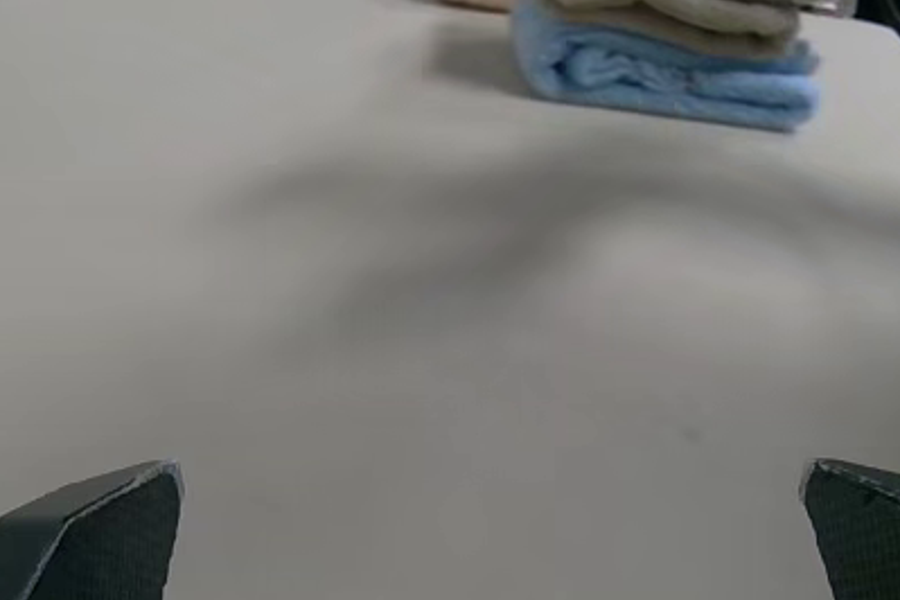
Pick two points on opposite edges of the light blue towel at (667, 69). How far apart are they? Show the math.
True size ~ 15.7 cm
Edge pixels: (515, 45), (817, 94)
Size in pixels = sqrt((817 - 515)**2 + (94 - 45)**2) = 306 px
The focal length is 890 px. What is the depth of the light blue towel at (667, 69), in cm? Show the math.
Distance from the camera = focal length * true size / size in pixels = 890 * 15.7 / 306 = 45.7 cm
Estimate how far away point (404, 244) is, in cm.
30.5
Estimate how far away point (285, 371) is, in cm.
23.8
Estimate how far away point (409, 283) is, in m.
0.285
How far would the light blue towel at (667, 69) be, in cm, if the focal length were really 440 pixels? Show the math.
Distance from the camera = focal length * true size / size in pixels = 440 * 15.7 / 306 = 22.6 cm
